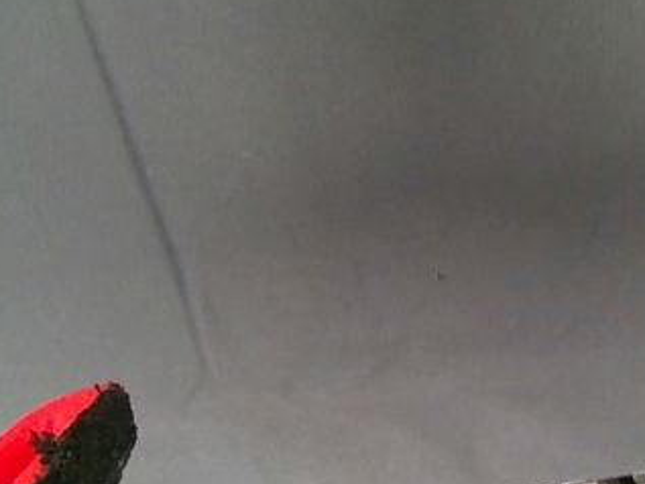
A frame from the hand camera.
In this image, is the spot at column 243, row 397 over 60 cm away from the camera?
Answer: No
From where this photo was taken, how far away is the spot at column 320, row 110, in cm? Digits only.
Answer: 19.2
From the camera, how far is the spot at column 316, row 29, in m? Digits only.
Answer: 0.182
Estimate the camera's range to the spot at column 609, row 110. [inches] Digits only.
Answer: 7.3
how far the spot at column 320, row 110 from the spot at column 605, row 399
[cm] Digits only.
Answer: 12.3
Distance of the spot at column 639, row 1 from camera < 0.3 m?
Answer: Yes
